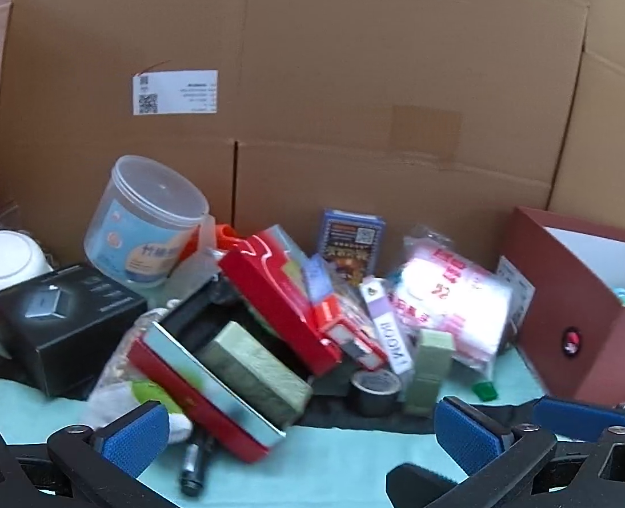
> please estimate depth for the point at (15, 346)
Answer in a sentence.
From the viewpoint of this photo, the point at (15, 346) is 25.3 centimetres away.
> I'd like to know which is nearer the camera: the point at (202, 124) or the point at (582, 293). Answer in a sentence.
Of the two, the point at (202, 124) and the point at (582, 293), the one nearest the camera is the point at (582, 293).
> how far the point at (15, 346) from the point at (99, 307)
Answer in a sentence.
The distance from the point at (15, 346) to the point at (99, 307) is 7.4 centimetres.
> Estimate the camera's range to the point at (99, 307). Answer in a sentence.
Relative to the camera, the point at (99, 307) sits at a depth of 28.7 centimetres.
